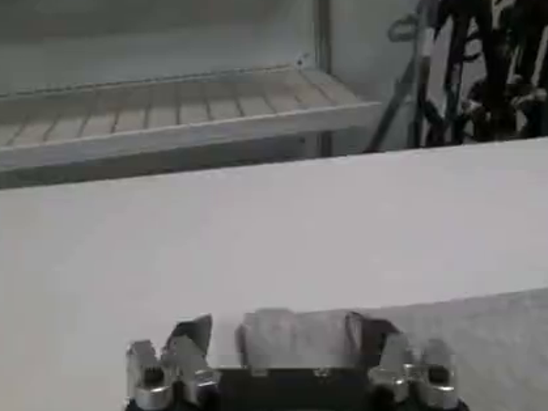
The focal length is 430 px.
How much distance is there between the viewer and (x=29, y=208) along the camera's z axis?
37.0 centimetres

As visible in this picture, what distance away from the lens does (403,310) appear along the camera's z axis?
0.796 ft

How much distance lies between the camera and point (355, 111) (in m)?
0.789

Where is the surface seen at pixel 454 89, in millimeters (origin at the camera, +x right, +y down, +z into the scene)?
(373, -239, 920)

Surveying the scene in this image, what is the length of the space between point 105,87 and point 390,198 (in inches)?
34.36

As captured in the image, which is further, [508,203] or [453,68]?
[453,68]

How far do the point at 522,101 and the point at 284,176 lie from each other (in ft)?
2.752

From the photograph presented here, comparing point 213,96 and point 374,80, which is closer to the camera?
point 213,96

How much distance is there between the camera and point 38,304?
0.843 ft

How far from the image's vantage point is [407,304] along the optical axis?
9.72 inches

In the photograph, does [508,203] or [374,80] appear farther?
[374,80]

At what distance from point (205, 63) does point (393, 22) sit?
472 mm

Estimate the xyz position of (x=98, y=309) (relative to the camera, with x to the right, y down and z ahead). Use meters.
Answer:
(-0.105, 0.062, 0.252)

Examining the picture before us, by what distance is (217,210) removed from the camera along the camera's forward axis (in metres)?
0.355

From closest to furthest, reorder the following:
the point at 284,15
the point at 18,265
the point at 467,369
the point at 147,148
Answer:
the point at 467,369 → the point at 18,265 → the point at 147,148 → the point at 284,15

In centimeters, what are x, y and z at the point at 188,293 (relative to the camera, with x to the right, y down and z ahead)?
(-5.2, 5.4, 26.1)

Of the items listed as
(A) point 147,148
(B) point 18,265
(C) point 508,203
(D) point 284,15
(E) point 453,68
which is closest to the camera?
(B) point 18,265

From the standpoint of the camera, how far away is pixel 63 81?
39.78 inches

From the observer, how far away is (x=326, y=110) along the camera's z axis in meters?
0.785

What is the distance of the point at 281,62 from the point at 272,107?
31.0cm

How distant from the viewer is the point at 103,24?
983 mm

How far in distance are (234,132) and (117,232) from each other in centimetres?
45.9

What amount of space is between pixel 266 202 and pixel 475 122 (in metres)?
0.732
